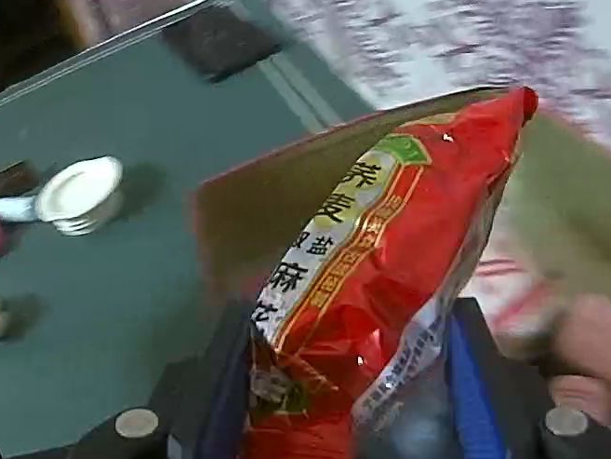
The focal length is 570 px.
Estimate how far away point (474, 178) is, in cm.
12.6
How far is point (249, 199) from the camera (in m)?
0.281
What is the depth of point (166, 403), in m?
0.081
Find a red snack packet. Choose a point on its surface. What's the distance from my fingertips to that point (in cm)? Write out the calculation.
Where the fingertips would meet: at (355, 327), depth ≈ 12.9 cm
Red snack packet: at (379, 268), depth ≈ 11.2 cm
Ahead = object depth - fingertip depth = 11.2 - 12.9 = -1.7 cm
Right of the fingertips ≈ 0.5 cm
Down from the fingertips ≈ -1.7 cm
Total distance = sqrt(ahead^2 + right^2 + down^2) = sqrt((-1.7)^2 + 0.5^2 + (-1.7)^2) = 2.5 cm
